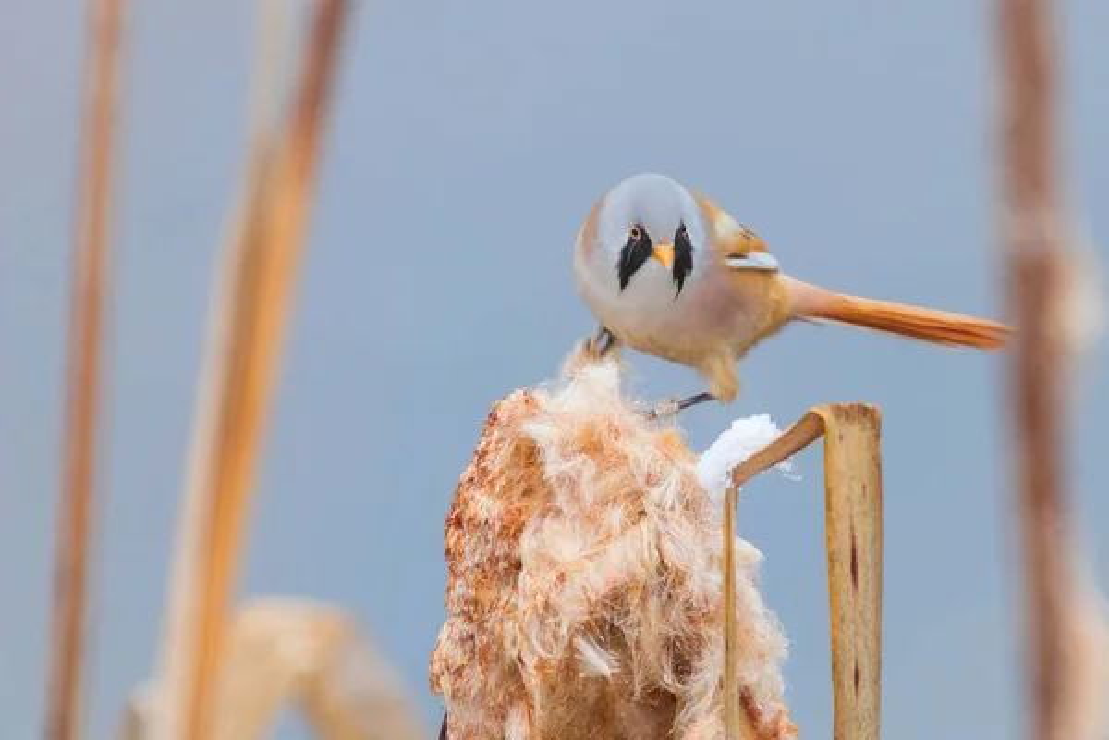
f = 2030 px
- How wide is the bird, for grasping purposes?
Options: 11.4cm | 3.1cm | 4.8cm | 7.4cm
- 4.8cm
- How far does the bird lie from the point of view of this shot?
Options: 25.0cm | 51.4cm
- 51.4cm
